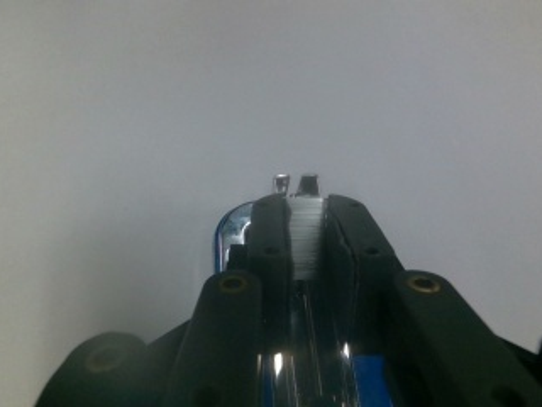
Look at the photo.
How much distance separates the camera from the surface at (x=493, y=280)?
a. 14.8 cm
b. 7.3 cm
a
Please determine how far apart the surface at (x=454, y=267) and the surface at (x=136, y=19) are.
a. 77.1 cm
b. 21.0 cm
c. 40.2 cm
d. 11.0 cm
b
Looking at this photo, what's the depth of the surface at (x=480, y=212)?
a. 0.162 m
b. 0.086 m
a
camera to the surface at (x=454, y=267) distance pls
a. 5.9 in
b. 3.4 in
a
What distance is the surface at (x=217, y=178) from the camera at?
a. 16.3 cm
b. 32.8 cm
a
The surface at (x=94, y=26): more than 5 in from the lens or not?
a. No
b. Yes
b
